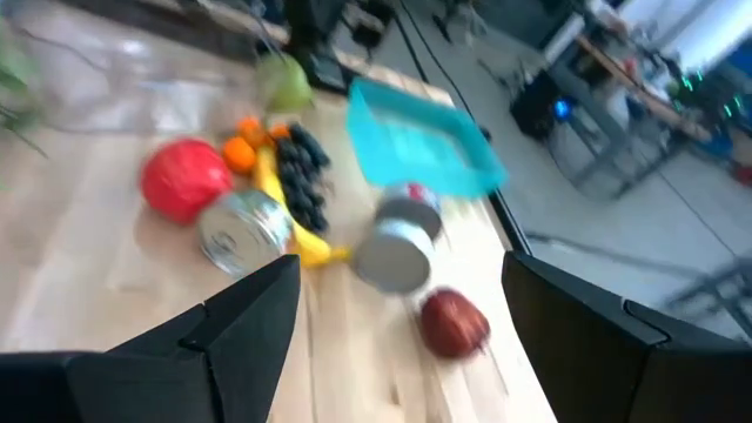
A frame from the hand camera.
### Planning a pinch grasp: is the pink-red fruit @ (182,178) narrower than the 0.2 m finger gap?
Yes.

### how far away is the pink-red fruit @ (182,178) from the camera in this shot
About 34 cm.

